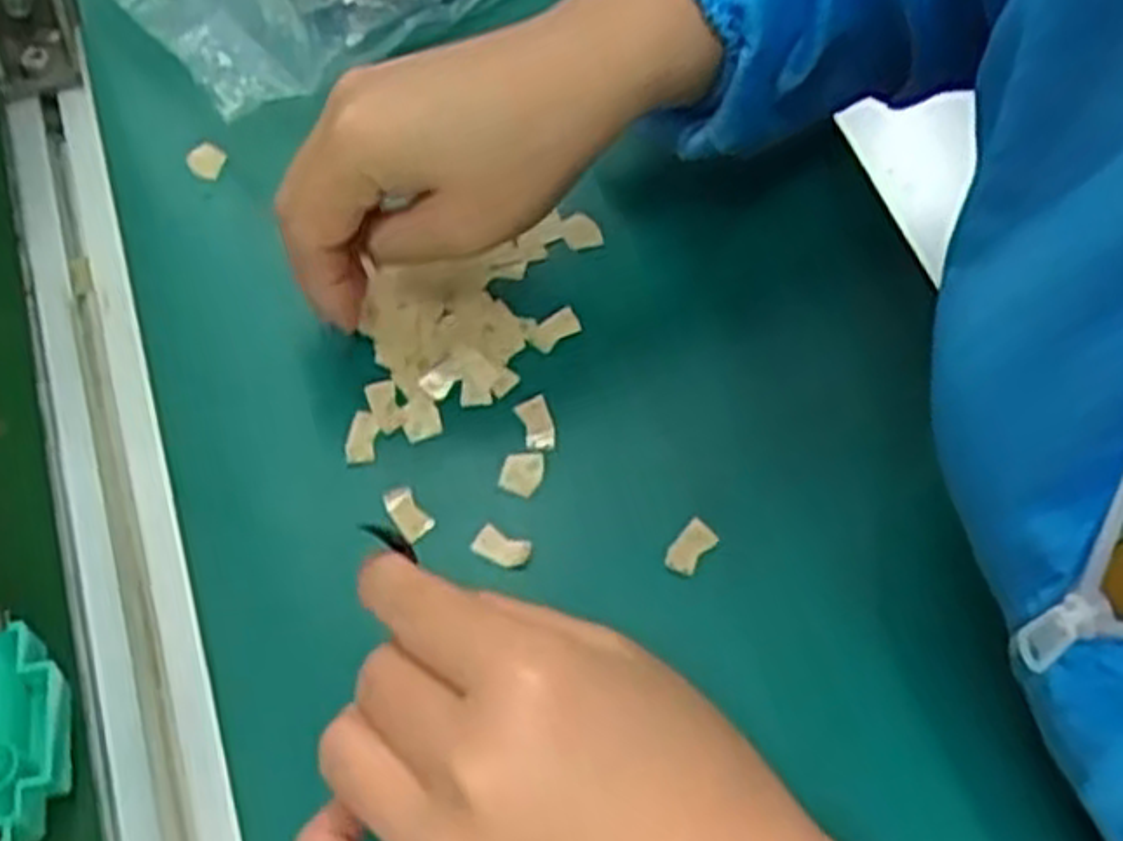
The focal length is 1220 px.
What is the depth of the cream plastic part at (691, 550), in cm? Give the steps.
Edges: (709, 525), (670, 571)
Physical size ≈ 2.1 cm
Size in pixels = √((709 - 670)² + (571 - 525)²) = 60 px
Distance from the camera = focal length × physical size / size in pixels = 1220 × 2.1 / 60 = 42.7 cm
